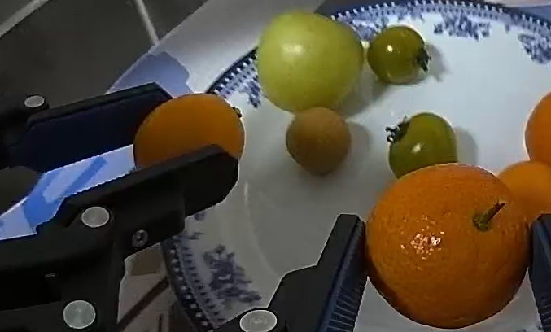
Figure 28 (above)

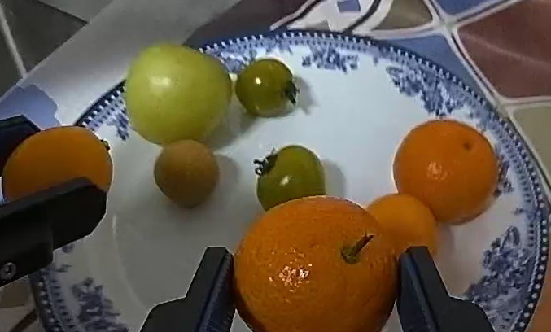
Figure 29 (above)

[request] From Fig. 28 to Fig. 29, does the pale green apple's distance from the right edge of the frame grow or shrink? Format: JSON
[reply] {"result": "grow"}
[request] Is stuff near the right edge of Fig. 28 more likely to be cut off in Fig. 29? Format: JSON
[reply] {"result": "no"}
